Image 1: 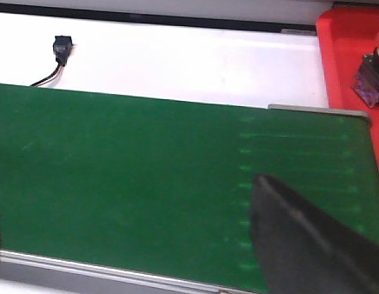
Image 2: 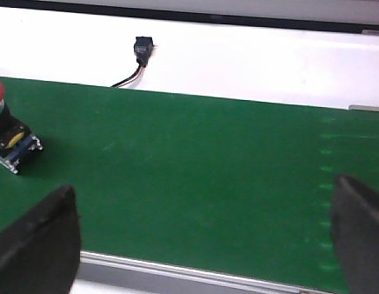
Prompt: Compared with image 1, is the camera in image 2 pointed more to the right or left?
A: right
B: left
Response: B

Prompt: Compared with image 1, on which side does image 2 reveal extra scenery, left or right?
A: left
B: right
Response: A

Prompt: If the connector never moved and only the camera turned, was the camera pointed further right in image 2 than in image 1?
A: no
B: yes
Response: A

